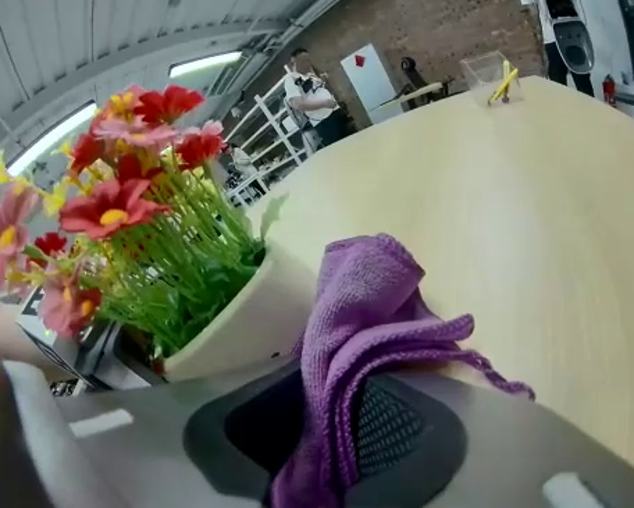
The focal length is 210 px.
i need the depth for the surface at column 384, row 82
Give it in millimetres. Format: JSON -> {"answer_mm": 2384}
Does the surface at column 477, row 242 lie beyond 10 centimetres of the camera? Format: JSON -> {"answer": true}
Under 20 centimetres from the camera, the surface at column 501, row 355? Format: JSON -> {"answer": true}
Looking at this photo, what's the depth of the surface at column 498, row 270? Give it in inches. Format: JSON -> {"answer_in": 4.7}
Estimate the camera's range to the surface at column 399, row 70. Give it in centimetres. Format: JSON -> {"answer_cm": 255.3}
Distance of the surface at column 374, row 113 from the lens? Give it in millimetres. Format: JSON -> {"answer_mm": 2777}
